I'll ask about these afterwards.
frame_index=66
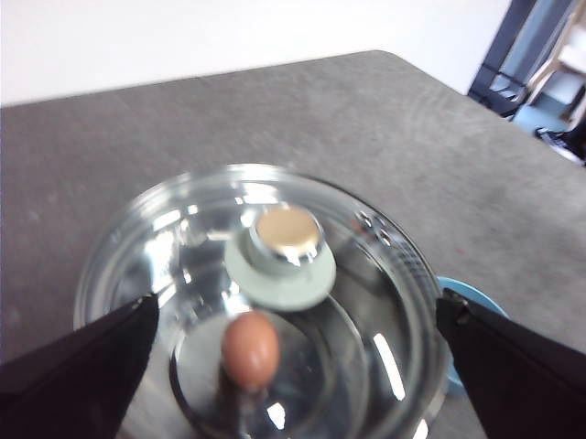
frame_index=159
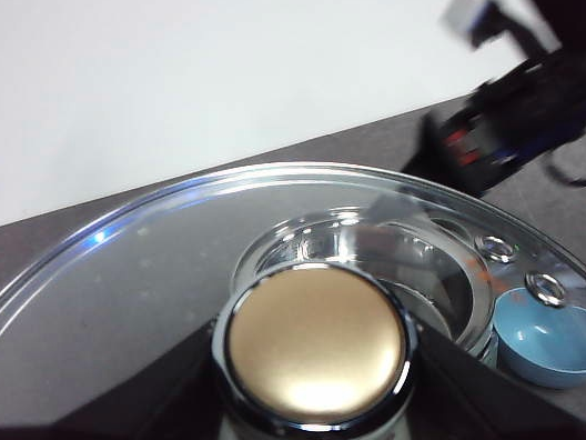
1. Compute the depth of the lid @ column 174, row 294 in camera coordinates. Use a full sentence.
The lid @ column 174, row 294 sits 7.7 inches from the camera.
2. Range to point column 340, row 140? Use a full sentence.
The camera sees point column 340, row 140 at a depth of 38.7 inches.
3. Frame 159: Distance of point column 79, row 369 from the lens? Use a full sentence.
The image puts point column 79, row 369 at a depth of 6.8 inches.
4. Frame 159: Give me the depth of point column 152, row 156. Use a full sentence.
The range from the camera to point column 152, row 156 is 34.2 inches.
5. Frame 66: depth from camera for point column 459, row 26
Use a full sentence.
The estimated depth of point column 459, row 26 from the camera is 48.7 inches.
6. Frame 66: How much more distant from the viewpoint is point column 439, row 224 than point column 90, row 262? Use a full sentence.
Behind point column 90, row 262, at a greater camera distance, sits point column 439, row 224, by 12.7 inches.
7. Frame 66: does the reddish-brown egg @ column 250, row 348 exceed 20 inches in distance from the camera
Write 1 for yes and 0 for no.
0
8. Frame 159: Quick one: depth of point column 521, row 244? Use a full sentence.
Point column 521, row 244 sits 8.1 inches from the camera.
